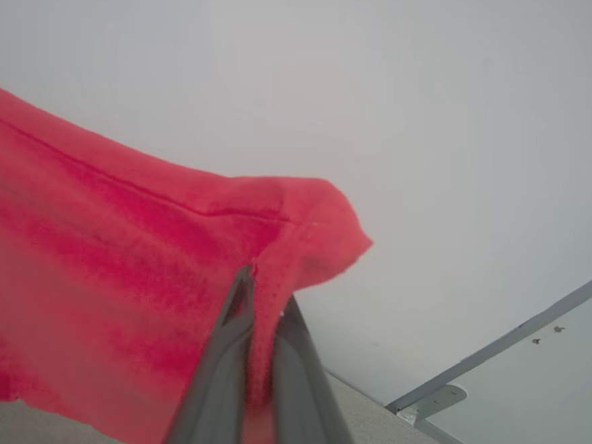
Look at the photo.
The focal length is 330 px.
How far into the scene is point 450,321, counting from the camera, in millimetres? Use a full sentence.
Seen from the camera, point 450,321 lies at a depth of 546 millimetres.
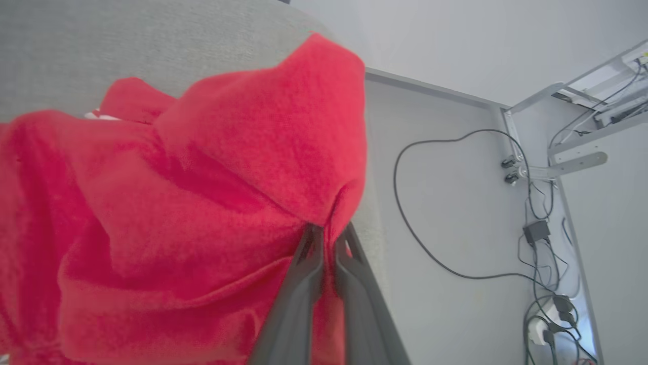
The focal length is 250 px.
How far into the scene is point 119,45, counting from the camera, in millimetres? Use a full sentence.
Seen from the camera, point 119,45 lies at a depth of 219 millimetres.
